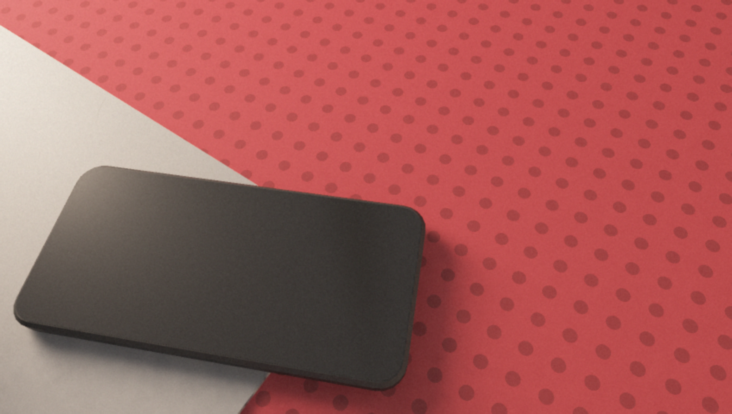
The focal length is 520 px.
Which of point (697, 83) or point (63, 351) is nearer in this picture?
point (63, 351)

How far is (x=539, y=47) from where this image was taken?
25.9 cm

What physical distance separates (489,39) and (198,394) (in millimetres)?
209

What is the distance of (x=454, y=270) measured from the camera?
20.3cm

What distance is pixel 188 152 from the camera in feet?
0.76

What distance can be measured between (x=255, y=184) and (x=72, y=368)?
97 millimetres

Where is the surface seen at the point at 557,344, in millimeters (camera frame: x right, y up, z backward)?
(69, -49, -187)

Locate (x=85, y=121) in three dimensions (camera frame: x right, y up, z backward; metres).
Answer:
(-0.131, 0.040, -0.244)

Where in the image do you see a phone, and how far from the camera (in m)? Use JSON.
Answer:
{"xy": [231, 275], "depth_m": 0.194}

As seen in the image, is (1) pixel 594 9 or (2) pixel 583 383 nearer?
(2) pixel 583 383

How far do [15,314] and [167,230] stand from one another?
6.0 centimetres

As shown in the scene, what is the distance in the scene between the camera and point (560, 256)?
204mm

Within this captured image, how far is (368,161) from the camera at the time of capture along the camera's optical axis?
0.23m

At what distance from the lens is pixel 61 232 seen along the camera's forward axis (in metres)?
0.21

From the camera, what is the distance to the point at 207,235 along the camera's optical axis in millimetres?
203

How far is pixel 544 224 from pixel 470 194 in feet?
0.10

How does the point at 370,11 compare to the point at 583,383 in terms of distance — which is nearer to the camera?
the point at 583,383

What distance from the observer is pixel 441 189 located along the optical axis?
0.725 feet
